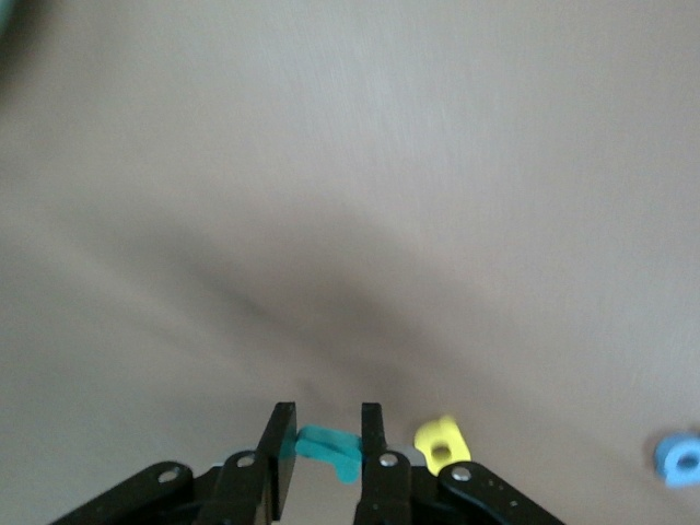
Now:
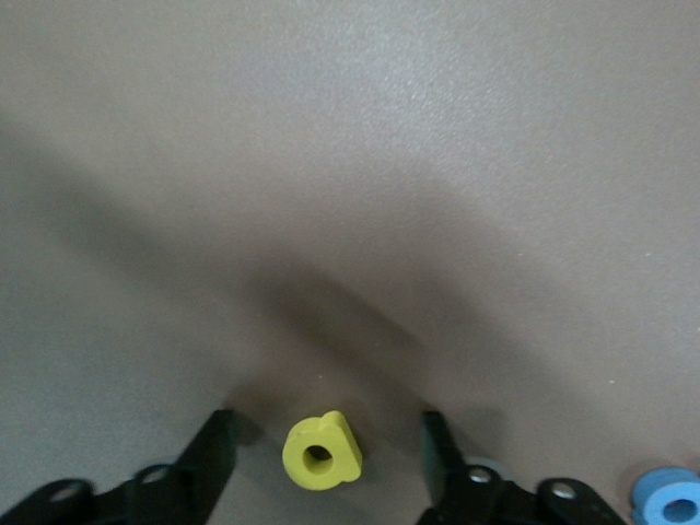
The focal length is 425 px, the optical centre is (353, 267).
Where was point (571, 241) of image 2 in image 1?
[601, 287]
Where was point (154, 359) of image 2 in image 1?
[317, 393]
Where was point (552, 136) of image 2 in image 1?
[584, 222]
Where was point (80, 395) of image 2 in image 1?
[261, 424]
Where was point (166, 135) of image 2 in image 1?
[329, 239]
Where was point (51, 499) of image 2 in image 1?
on the gripper
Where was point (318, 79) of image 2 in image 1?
[432, 197]
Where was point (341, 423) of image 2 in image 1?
[454, 425]
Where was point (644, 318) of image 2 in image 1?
[652, 334]
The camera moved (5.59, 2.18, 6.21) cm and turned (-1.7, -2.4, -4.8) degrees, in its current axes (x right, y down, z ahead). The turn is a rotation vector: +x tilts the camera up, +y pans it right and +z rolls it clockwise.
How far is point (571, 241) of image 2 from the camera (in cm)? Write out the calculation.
Match in image 1: (601, 287)
Lens distortion: small
With the camera's turn undone = (601, 287) rotated by (1.7, 2.4, 4.8) degrees = (623, 297)
Parallax in y = 297 - 241 = 56 px
Pixels from centre = 297 - 267 = 30 px
Depth = (focal length * move down - pixels from centre * move ahead) / parallax = (425 * 2.18 - 30 * 6.21) / 56 = (926.5 - 186.3) / 56 = 740.2 / 56 = 13.2 cm
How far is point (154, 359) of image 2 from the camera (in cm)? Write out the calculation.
Match in image 1: (317, 393)
Lens distortion: small
With the camera's turn undone = (317, 393) rotated by (1.7, 2.4, 4.8) degrees = (325, 376)
Parallax in x = 325 - 154 = 171 px
Pixels from centre = 325 - 353 = -28 px
Depth = (focal length * move right - pixels from centre * move ahead) / parallax = (425 * 5.59 - (-28) * 6.21) / 171 = (2375.75 - (-173.88)) / 171 = 2549.63 / 171 = 14.9 cm
